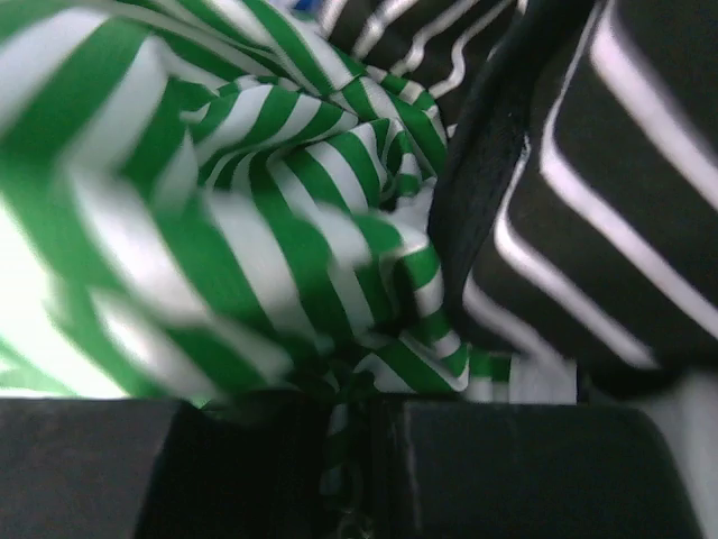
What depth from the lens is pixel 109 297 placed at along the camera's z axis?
0.229 ft

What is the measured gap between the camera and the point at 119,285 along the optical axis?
0.07m

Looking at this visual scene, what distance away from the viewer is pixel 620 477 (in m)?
0.03

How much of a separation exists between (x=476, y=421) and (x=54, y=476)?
0.099 ft

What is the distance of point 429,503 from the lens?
0.03 metres

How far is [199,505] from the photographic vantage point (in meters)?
0.03

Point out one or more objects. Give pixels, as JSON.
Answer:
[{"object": "green-striped cloth", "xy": [259, 235]}]

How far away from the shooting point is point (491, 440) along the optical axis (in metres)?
0.03

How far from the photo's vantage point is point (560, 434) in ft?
0.10

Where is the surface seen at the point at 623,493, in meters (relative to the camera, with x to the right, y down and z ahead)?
(0.017, 0.015, 0.030)

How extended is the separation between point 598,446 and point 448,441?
1.1 centimetres

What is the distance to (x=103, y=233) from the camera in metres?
0.07

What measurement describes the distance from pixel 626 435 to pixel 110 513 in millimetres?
37

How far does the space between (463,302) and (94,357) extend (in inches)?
2.78

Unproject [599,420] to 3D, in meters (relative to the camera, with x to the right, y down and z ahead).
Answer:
(0.017, 0.012, 0.033)
